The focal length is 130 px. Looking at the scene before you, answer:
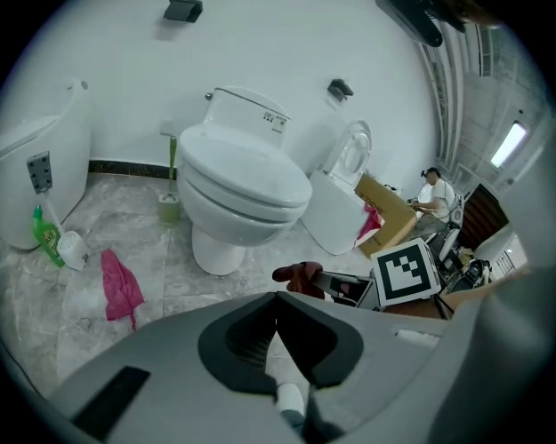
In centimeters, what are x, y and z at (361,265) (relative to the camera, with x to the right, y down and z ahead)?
(74.1, 39.0, 104.5)

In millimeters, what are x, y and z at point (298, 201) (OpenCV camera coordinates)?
(33, -34, 216)

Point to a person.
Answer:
(433, 196)

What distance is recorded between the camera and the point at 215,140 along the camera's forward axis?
0.261 metres

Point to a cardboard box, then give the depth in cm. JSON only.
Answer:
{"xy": [385, 214], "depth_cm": 112.5}

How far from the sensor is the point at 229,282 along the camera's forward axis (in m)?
0.483

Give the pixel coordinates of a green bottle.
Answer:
[47,239]

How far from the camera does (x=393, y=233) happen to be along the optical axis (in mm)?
1061

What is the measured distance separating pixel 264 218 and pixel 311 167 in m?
1.152

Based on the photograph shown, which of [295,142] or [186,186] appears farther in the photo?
[295,142]

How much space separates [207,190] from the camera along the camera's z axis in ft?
0.556

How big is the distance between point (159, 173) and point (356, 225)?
134.4 cm

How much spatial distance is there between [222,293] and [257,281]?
15.7 cm

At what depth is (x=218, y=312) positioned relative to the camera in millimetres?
69

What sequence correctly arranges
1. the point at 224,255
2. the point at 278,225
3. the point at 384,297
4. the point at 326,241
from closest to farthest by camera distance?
the point at 384,297 → the point at 278,225 → the point at 224,255 → the point at 326,241

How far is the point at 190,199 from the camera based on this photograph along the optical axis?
0.194m

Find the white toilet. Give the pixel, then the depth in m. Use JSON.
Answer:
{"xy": [243, 186], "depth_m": 0.164}

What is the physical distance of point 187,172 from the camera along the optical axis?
0.177 meters

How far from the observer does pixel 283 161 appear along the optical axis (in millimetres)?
393

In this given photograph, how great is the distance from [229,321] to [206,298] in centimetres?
45.5

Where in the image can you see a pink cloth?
[121,289]

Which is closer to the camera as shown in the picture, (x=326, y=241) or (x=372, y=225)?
(x=372, y=225)
